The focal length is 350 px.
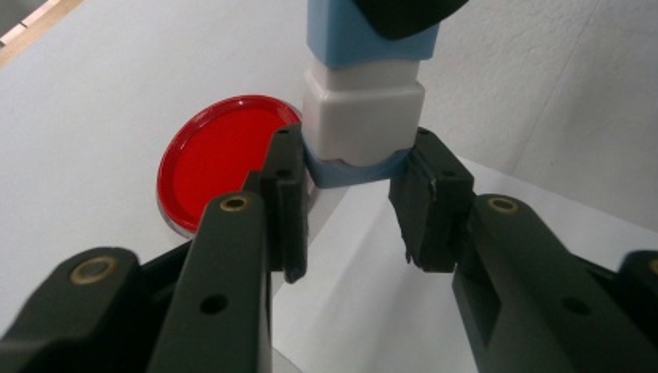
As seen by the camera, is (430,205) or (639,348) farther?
(430,205)

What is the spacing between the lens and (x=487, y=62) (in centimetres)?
17.1

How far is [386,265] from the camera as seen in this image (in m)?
0.135

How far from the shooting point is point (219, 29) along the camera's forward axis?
0.241m

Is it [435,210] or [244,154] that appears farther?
[244,154]

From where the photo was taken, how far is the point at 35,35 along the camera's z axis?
35.0 cm

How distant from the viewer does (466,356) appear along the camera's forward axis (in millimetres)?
114

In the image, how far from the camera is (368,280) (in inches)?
5.28

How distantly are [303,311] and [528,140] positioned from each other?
0.118m

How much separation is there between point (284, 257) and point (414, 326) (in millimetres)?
67

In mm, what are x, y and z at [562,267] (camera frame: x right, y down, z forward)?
(42, 14, 61)

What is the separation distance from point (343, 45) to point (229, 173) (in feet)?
0.357

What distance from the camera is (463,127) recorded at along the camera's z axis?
157 mm

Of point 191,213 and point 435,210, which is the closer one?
point 435,210

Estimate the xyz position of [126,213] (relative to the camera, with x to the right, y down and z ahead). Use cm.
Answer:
(-10.7, 1.4, 18.0)

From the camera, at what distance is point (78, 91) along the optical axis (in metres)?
0.247

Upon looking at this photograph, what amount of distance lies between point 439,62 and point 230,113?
0.112 metres

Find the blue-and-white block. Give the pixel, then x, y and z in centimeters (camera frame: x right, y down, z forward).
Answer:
(363, 127), at (0.8, -1.4, 8.0)
